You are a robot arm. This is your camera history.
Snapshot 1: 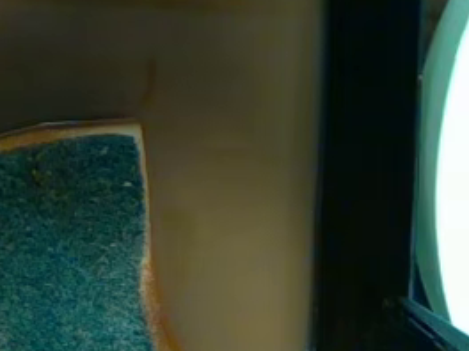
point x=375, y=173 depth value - 15.3cm
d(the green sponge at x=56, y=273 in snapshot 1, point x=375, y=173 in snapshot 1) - 8.2cm
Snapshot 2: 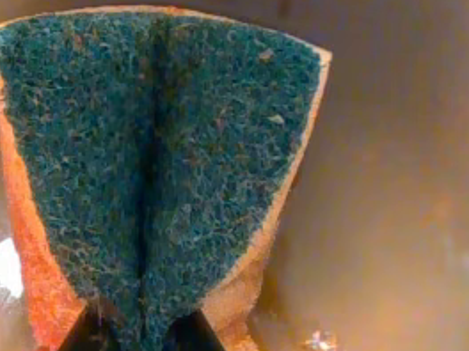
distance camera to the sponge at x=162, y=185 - 8.7cm
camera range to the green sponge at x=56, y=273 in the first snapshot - 12.6cm
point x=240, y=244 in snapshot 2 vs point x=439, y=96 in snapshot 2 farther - Point x=439, y=96 in snapshot 2
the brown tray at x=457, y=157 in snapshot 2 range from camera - 11.8cm
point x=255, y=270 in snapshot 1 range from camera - 16.8cm
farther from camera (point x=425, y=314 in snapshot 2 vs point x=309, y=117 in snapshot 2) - Point x=425, y=314 in snapshot 2
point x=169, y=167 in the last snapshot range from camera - 8.8cm
